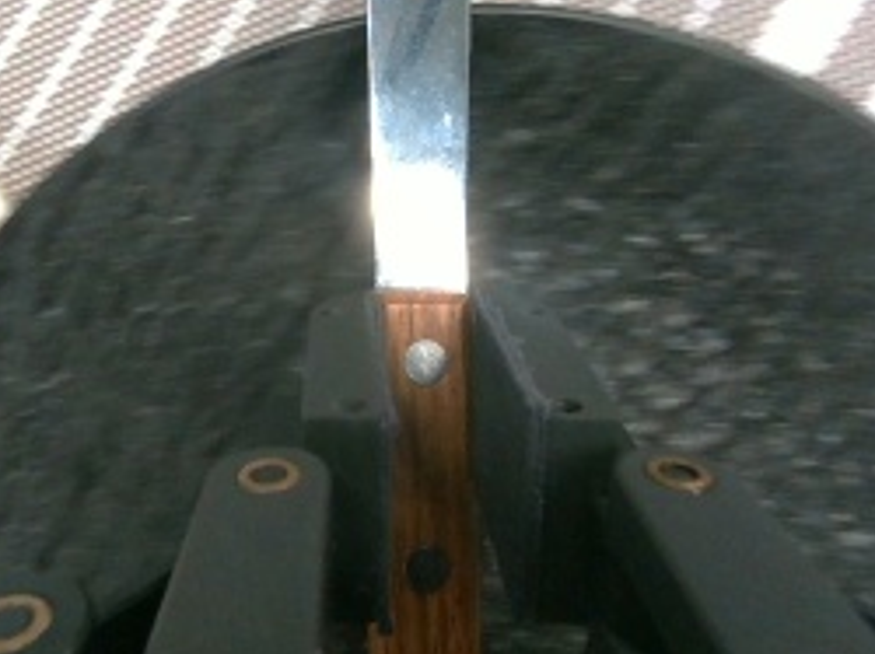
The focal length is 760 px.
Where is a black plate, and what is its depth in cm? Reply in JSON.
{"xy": [834, 337], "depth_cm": 12.1}
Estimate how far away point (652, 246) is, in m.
0.127
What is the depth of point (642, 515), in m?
0.065
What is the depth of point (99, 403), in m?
0.132
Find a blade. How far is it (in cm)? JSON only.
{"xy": [425, 127], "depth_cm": 9.6}
